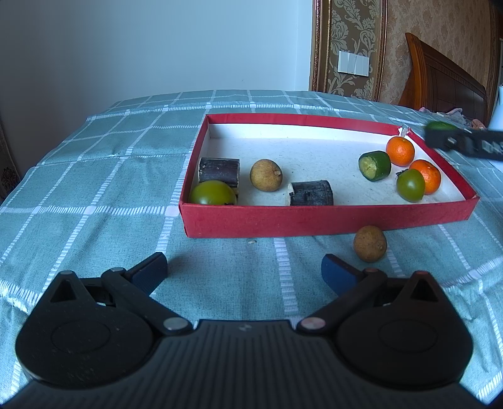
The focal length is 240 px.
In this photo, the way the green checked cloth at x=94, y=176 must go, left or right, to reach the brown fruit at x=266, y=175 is right.
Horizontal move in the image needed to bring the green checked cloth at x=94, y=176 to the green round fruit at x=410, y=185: right.
